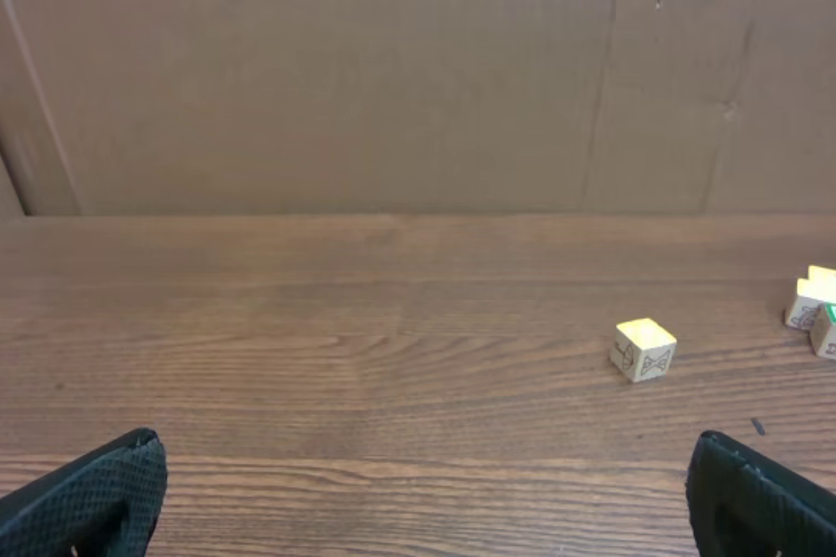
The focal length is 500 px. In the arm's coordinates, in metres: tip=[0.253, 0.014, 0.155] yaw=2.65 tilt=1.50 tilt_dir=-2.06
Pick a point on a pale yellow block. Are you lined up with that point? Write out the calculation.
Pale yellow block: pixel (815, 293)
Where the gripper would land if lowered vertically: below the picture
Gap right in the picture ≈ 0.309 m
Gap up in the picture ≈ 0.266 m
Picture right, in the arm's axes = (cos(yaw), sin(yaw)) = (cos(2.65), sin(2.65)) = (-0.882, 0.472)
Picture up, in the arm's axes = (-sin(yaw), cos(yaw)) = (-0.472, -0.882)
Move = gap right × picture right + gap up × picture up = 0.309 × (-0.882, 0.472) + 0.266 × (-0.472, -0.882) = (-0.398, -0.089) m
Target = tip + move = (0.253, 0.014) + (-0.398, -0.089) = (-0.145, -0.075) m
Length of the move = √((-0.398)² + (-0.089)²) = 0.408 m
Lined up (within 0.02 m)? 0.408 ≥ 0.02, so no
